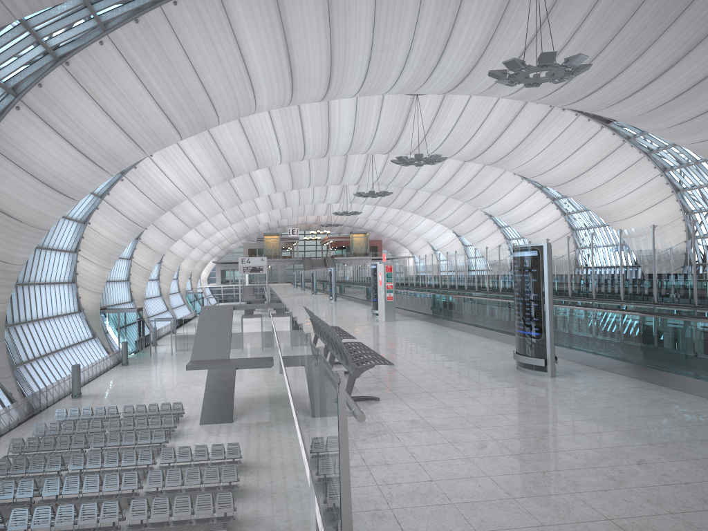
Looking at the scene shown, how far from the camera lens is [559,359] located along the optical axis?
33.6ft

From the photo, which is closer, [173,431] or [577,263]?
[577,263]

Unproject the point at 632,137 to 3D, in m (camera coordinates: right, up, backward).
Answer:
(21.12, 9.74, -46.54)

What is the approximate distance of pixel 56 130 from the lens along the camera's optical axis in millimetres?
26348

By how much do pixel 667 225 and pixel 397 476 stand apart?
757cm

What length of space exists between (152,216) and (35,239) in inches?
701

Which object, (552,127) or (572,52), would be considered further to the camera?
(552,127)

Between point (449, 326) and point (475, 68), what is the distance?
2004 cm

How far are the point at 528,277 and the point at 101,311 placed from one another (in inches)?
1923

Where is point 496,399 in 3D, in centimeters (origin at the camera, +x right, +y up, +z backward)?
(167, -157, -721)

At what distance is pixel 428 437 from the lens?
5645 millimetres

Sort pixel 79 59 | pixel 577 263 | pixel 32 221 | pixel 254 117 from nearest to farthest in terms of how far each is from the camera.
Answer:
pixel 577 263 < pixel 79 59 < pixel 32 221 < pixel 254 117

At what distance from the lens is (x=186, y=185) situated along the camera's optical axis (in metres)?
47.1

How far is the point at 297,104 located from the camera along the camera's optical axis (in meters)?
34.9

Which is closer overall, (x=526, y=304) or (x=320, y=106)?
(x=526, y=304)

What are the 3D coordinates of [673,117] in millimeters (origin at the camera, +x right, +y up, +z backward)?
(18397, 8511, -35351)

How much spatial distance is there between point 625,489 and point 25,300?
127 ft

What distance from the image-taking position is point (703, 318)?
23.2 feet

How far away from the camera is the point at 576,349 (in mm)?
9955

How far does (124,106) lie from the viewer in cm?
2716

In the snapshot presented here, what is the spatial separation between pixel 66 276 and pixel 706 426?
44.9 meters

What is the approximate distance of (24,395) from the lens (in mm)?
31089

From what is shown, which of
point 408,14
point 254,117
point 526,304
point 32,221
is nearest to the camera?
point 526,304
